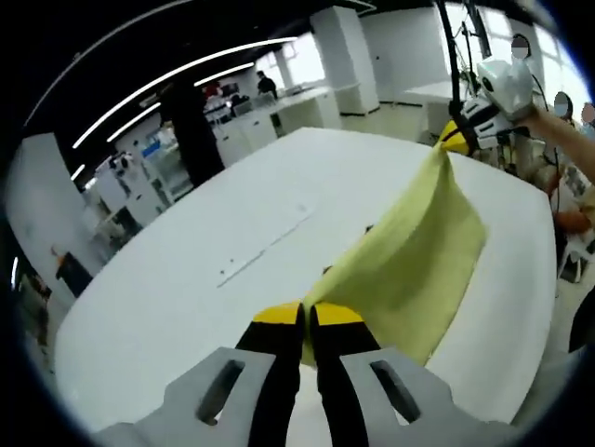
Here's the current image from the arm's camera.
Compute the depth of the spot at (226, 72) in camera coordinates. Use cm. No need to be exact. Estimated at 464 cm.
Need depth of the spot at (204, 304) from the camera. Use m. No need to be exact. Roughly 0.32 m from the viewpoint.
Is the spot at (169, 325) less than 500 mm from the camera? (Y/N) Y
